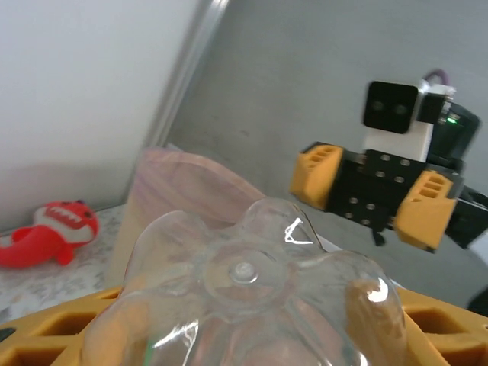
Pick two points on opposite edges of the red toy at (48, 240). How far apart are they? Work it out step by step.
Actual span ≈ 10.1 cm
Edges: (34, 224), (68, 262)
Span in the image = √((68 − 34)² + (262 − 224)²) = 51 px
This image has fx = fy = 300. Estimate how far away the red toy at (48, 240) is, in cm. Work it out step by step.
Depth = focal length × actual span ÷ span in the image = 300 × 10.1 ÷ 51 = 59.4 cm
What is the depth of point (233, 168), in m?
0.94
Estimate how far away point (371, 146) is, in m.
0.27
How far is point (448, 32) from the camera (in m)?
0.69
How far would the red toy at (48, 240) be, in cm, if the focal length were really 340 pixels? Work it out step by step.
Depth = focal length × actual span ÷ span in the image = 340 × 10.1 ÷ 51 = 67.3 cm
